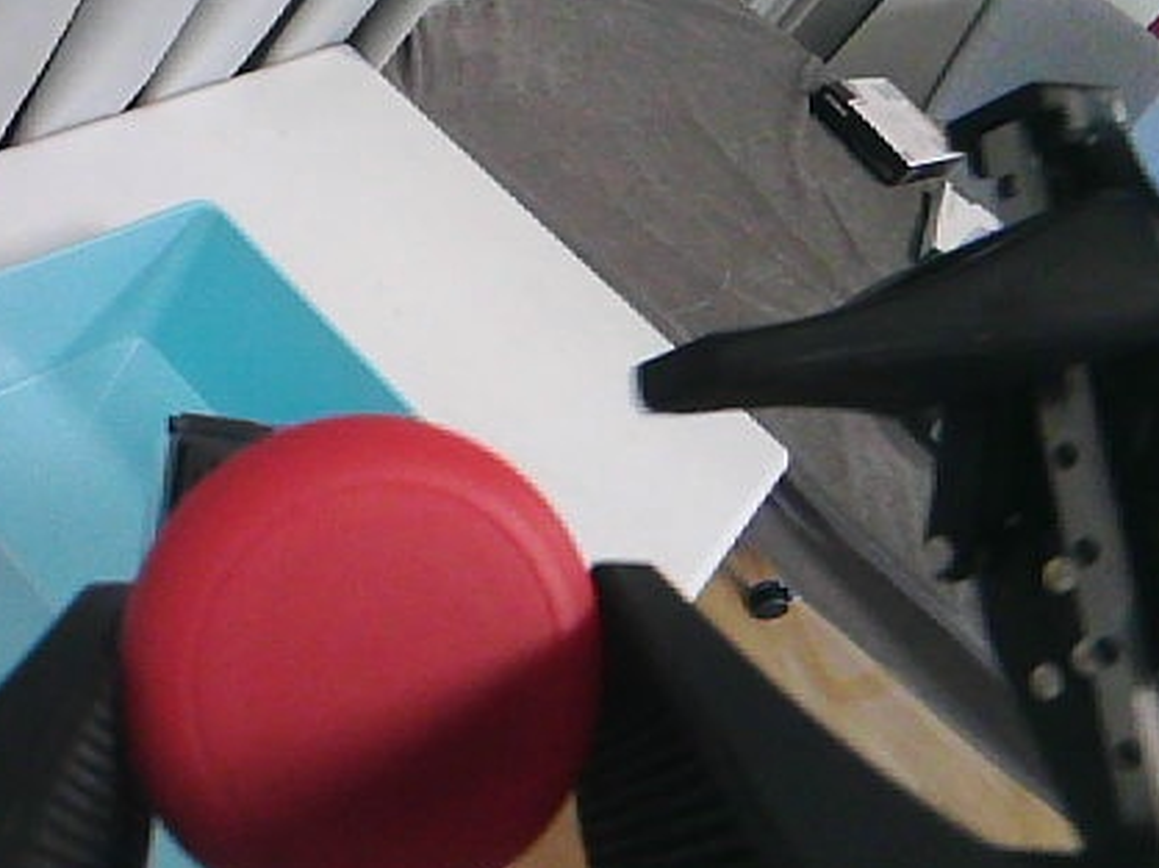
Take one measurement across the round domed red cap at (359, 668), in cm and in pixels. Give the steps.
True size: about 3.7 cm
Opposite edges: (126, 668), (600, 668)
Size in pixels = 600 - 126 = 474 px
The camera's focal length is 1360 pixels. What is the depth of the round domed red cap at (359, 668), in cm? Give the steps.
Depth = focal length * true size / size in pixels = 1360 * 3.7 / 474 = 10.6 cm
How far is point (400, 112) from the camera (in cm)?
107.0
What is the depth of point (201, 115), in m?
0.93
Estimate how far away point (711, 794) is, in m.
0.09
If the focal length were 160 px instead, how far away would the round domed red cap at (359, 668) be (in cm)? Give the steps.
Depth = focal length * true size / size in pixels = 160 * 3.7 / 474 = 1.2 cm
